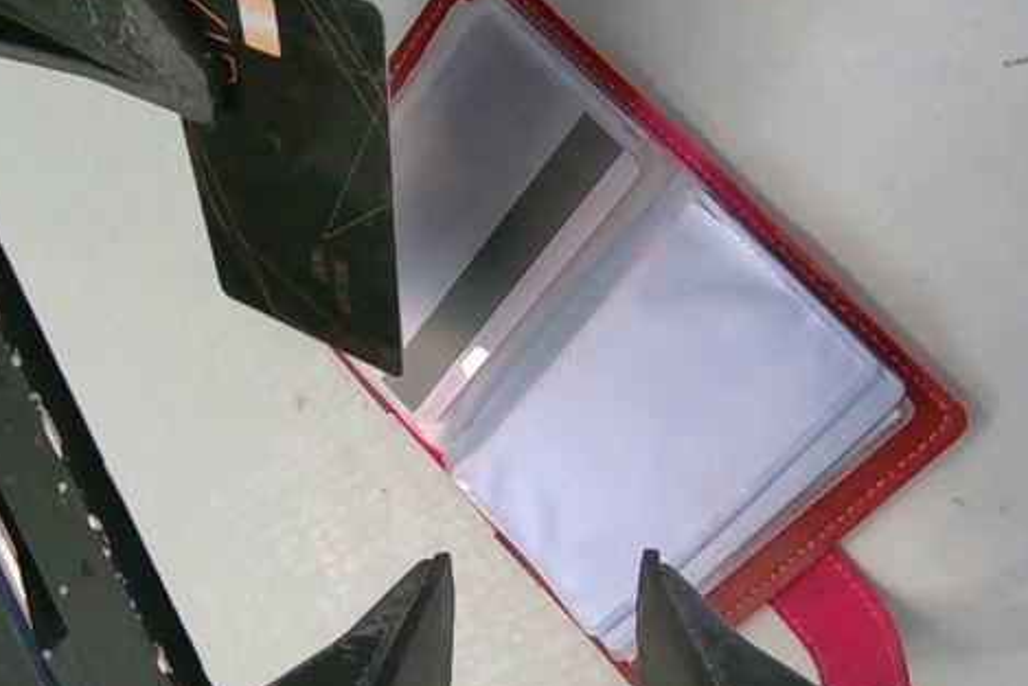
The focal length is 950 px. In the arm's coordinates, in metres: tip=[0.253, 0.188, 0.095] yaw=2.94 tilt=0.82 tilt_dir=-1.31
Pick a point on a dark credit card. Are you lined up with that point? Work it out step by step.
Dark credit card: pixel (288, 158)
Spot straight below the gripper: (683, 492)
Error right in the picture ≈ -0.065 m
Error up in the picture ≈ 0.070 m
Picture right, in the arm's axes = (cos(yaw), sin(yaw)) = (cos(2.94), sin(2.94)) = (-0.980, 0.200)
Picture up, in the arm's axes = (-sin(yaw), cos(yaw)) = (-0.200, -0.980)
Move = error right × picture right + error up × picture up = -0.065 × (-0.980, 0.200) + 0.070 × (-0.200, -0.980) = (0.050, -0.082) m
Target = tip + move = (0.253, 0.188) + (0.050, -0.082) = (0.303, 0.106) m
Length of the move = √(0.050² + (-0.082)²) = 0.096 m
Lined up (within 0.02 m)? 0.096 ≥ 0.02, so no
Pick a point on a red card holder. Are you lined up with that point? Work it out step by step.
Red card holder: pixel (792, 570)
Spot straight below the gripper: (683, 492)
Error right in the picture ≈ 0.025 m
Error up in the picture ≈ -0.016 m
Picture right, in the arm's axes = (cos(yaw), sin(yaw)) = (cos(2.94), sin(2.94)) = (-0.980, 0.200)
Picture up, in the arm's axes = (-sin(yaw), cos(yaw)) = (-0.200, -0.980)
Move = error right × picture right + error up × picture up = 0.025 × (-0.980, 0.200) + (-0.016) × (-0.200, -0.980) = (-0.021, 0.021) m
Target = tip + move = (0.253, 0.188) + (-0.021, 0.021) = (0.232, 0.209) m
Length of the move = √((-0.021)² + 0.021²) = 0.030 m
Lined up (within 0.02 m)? 0.030 ≥ 0.02, so no
